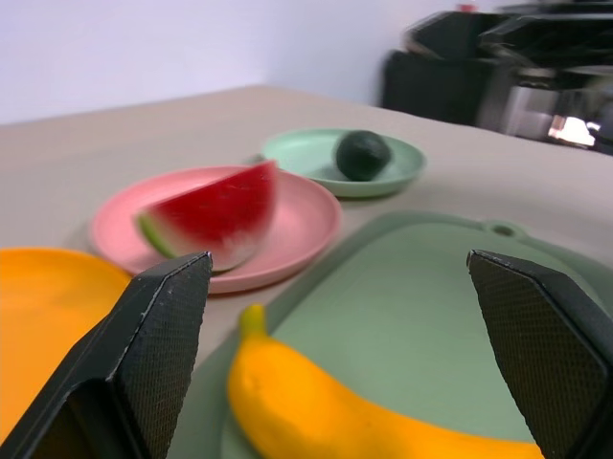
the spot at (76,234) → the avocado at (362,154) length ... 27.5 cm
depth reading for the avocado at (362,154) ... 39.4 cm
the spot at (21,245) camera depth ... 29.4 cm
